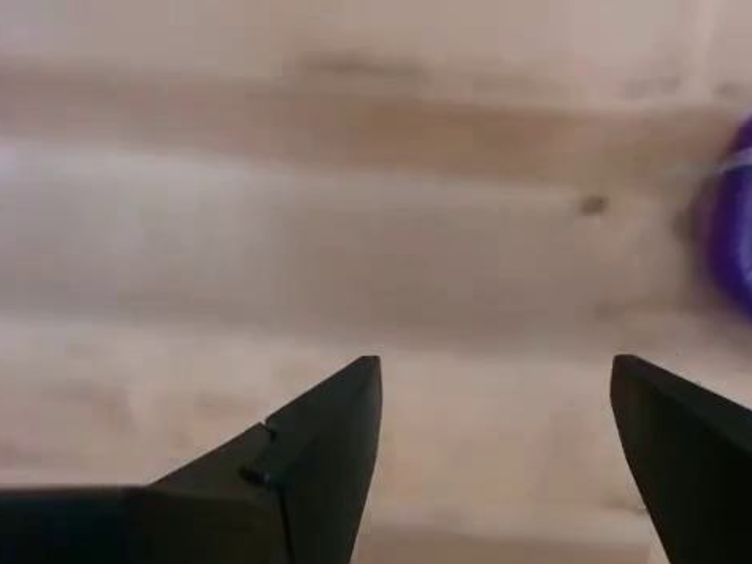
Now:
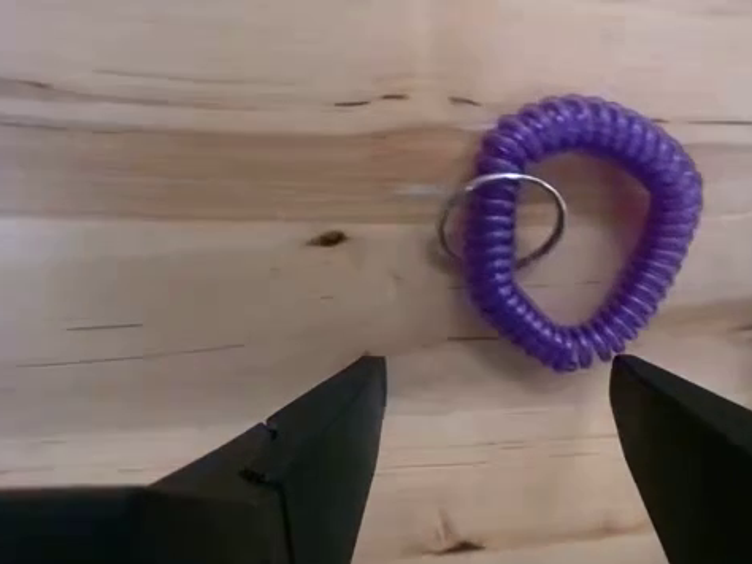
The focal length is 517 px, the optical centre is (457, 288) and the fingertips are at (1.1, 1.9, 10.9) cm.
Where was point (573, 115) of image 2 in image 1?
out of view
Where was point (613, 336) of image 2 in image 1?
out of view
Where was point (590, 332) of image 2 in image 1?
out of view
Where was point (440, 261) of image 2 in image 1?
[686, 233]
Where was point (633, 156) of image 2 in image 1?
out of view
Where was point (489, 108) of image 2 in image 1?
out of view
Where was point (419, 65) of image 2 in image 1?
[694, 54]
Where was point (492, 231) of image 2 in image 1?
[740, 209]
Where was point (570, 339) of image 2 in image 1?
out of view
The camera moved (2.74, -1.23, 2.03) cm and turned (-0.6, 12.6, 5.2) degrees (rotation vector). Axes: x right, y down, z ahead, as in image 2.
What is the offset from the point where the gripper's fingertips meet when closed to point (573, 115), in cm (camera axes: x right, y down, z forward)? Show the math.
Match in image 1: out of view, so can't triangulate
Depth ~ 9.4 cm
Right of the camera = (x - centre x) * depth / focal length = (573 - 457) * 9.4 / 517 = 2.1 cm
Down from the camera = (y - centre y) * depth / focal length = (115 - 288) * 9.4 / 517 = -3.1 cm
From the fingertips = (right, down, depth) - fingertips = (2.1, -3.1, 9.4) - (1.1, 1.9, 10.9) = (1.0, -5.0, -1.5) cm
Would closing now pinch that exact spot? no
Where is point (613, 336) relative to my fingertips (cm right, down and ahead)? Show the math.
Match in image 1: out of view, so can't triangulate
Depth ~ 11.3 cm
Right of the camera = (x - centre x) * depth / focal length = (613 - 457) * 11.3 / 517 = 3.4 cm
Down from the camera = (y - centre y) * depth / focal length = (336 - 288) * 11.3 / 517 = 1.0 cm
From the fingertips = (right, down, depth) - fingertips = (3.4, 1.0, 11.3) - (1.1, 1.9, 10.9) = (2.3, -0.9, 0.4) cm
Would closing now pinch that exact spot? maybe
